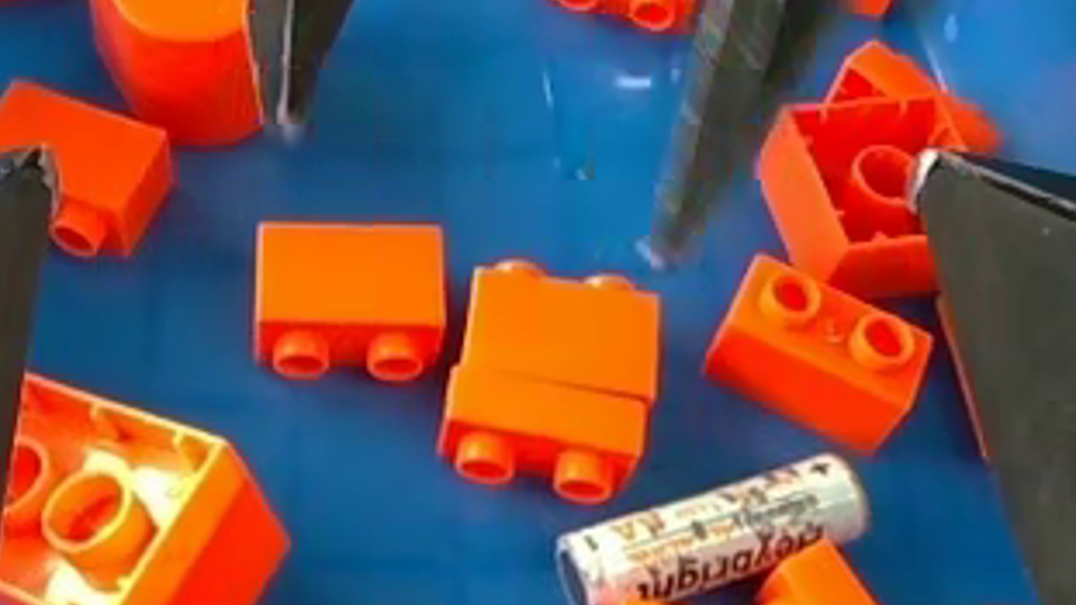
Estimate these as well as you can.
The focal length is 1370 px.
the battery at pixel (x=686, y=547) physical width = 1.2 cm
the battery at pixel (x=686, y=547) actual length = 4.6 cm
